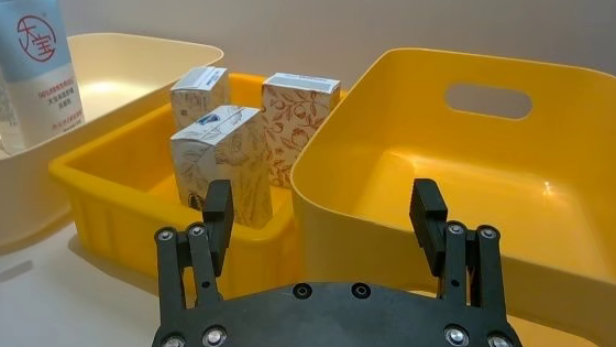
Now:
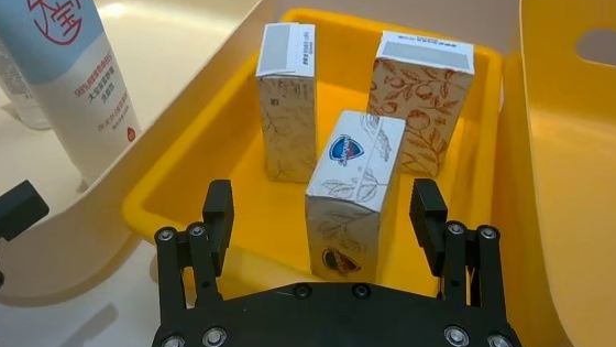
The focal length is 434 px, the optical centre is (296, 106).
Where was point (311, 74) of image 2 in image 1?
[209, 89]
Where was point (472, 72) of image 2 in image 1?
[329, 92]
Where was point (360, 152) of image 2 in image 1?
[217, 120]
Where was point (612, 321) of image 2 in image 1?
hidden
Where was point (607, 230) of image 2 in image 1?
hidden
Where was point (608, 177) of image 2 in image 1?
[474, 201]
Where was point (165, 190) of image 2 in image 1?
[87, 163]
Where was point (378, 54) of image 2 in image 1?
[265, 82]
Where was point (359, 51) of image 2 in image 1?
hidden
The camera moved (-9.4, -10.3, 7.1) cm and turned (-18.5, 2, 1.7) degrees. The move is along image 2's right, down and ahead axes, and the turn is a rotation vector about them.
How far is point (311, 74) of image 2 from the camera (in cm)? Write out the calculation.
Match in image 1: (209, 89)
Lens distortion: small
Corrected for the turn = (209, 89) rotated by (18.5, -2, -1.7) degrees = (184, -56)
Disparity in y = -56 - 74 = -130 px
Pixels from centre = -56 - 106 = -162 px
Depth = (focal length · move down - pixels from centre · move ahead) / disparity = (434 · (-10.3) - (-162) · 7.1) / (-130) = (-4470.2 - (-1150.2)) / (-130) = -3320 / (-130) = 25.5 cm
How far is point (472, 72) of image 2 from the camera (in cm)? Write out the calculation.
Match in image 1: (329, 92)
Lens distortion: small
Corrected for the turn = (329, 92) rotated by (18.5, -2, -1.7) degrees = (313, -56)
Disparity in x = 313 - 472 = -159 px
Pixels from centre = 313 - 296 = 17 px
Depth = (focal length · move right - pixels from centre · move ahead) / disparity = (434 · (-9.4) - 17 · 7.1) / (-159) = (-4079.6 - 120.7) / (-159) = -4200.3 / (-159) = 26.4 cm
